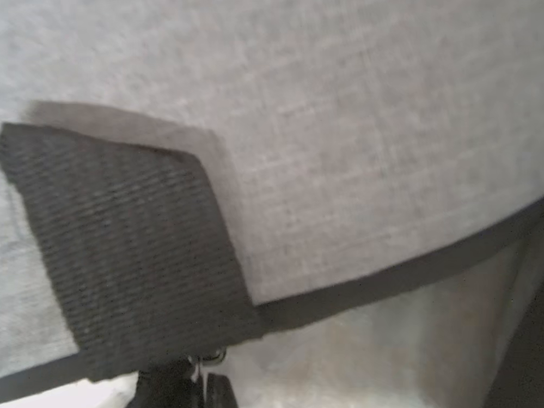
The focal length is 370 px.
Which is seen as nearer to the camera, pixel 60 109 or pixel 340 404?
pixel 60 109

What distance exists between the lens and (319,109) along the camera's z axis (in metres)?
0.082

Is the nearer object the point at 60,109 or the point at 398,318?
the point at 60,109

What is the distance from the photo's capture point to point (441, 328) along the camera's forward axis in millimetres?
128

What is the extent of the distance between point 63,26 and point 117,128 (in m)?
0.023

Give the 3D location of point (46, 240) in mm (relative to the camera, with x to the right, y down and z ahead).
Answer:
(-47, 7, 70)

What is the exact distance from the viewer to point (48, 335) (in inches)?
3.16

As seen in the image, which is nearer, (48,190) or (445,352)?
(48,190)

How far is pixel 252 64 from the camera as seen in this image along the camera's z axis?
7.7cm

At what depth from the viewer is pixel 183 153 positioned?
0.075 m

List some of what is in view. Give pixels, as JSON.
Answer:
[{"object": "small metal fitting", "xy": [208, 359]}]

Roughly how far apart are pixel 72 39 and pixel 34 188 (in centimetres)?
3.0

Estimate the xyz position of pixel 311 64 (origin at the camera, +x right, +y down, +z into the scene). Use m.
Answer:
(0.008, -0.028, 0.080)

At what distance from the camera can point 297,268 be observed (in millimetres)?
91

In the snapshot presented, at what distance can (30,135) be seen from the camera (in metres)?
0.065

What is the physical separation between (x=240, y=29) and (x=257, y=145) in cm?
2.3

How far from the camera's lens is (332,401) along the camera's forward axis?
0.125m

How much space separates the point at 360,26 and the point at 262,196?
0.040 m
